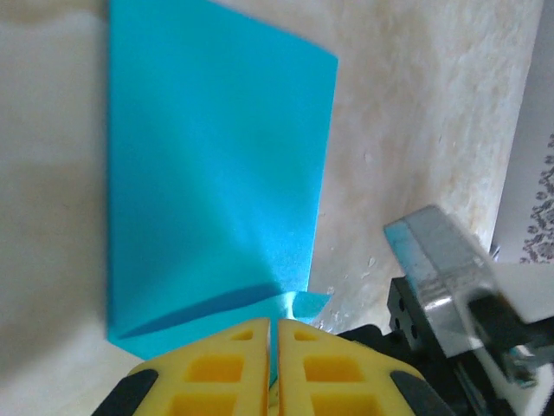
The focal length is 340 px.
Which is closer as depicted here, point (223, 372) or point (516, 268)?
point (223, 372)

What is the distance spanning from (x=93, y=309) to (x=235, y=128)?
7.1cm

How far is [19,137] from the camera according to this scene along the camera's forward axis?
75 millimetres

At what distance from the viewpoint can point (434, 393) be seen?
0.191ft

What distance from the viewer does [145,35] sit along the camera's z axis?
8.9 cm

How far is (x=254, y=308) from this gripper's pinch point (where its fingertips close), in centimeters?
5.2

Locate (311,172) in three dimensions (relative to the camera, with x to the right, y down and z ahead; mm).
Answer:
(18, -17, 153)

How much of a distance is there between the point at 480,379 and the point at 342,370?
10.6cm

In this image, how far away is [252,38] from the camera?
0.374ft

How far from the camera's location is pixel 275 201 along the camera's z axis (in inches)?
5.52

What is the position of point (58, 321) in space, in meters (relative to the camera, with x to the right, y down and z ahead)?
(-0.056, 0.029, 0.089)

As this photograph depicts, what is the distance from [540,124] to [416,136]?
0.437 meters

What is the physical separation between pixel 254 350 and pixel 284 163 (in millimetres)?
83

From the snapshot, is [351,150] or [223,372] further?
[351,150]

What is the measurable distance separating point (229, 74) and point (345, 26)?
0.237 feet

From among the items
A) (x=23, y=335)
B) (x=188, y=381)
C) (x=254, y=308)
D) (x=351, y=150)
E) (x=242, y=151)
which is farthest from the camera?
(x=351, y=150)

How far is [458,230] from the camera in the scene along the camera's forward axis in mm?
117

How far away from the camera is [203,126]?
0.108 metres

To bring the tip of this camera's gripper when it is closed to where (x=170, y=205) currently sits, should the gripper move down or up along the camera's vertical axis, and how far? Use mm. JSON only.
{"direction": "up", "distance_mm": 36}

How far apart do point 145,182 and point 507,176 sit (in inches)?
25.25

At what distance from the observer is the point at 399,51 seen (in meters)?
0.191

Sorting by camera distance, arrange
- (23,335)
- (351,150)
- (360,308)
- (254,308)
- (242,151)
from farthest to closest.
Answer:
(360,308), (351,150), (254,308), (242,151), (23,335)

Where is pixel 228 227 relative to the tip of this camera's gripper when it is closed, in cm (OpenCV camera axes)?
(-1.7, -2.8, 3.0)

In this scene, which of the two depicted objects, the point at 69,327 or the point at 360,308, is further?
the point at 360,308

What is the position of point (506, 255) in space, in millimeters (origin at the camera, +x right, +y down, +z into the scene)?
(423, 79, 606)

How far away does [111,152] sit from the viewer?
0.294ft

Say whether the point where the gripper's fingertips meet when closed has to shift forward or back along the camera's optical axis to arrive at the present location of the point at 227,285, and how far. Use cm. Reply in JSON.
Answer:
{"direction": "forward", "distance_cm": 3.6}
